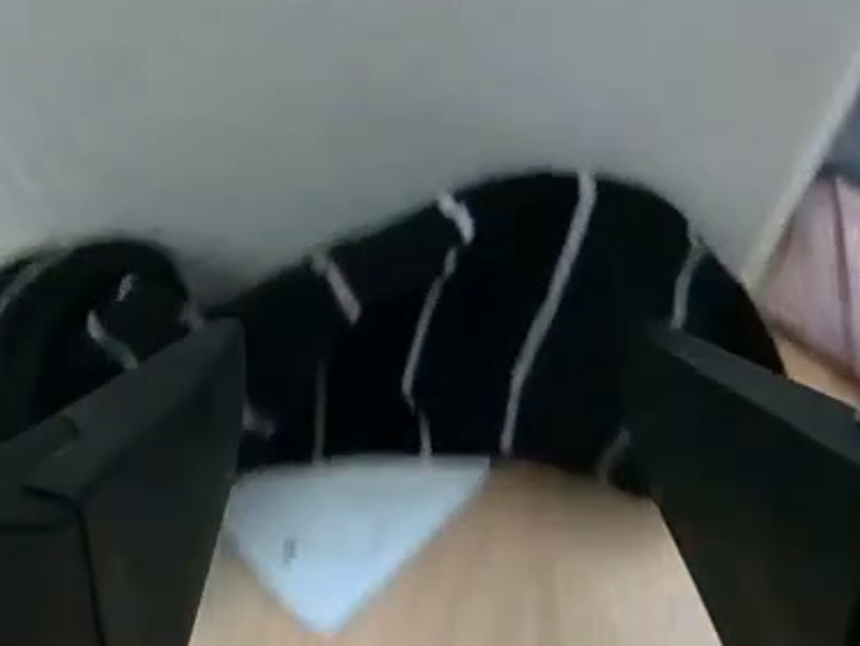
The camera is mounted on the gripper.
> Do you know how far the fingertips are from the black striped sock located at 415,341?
0.9 inches
